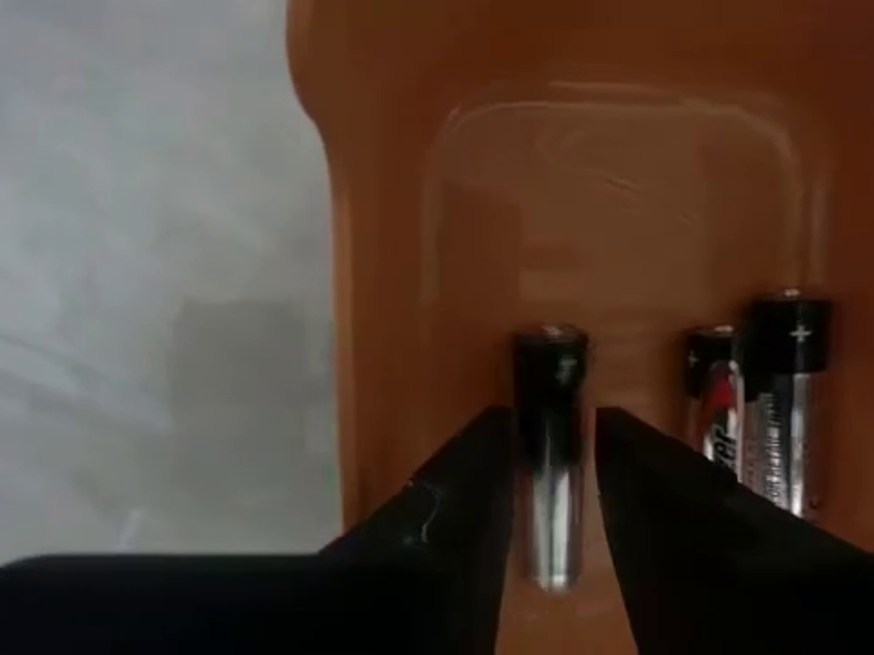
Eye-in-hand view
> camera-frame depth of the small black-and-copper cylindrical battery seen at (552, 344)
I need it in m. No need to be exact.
0.10 meters.
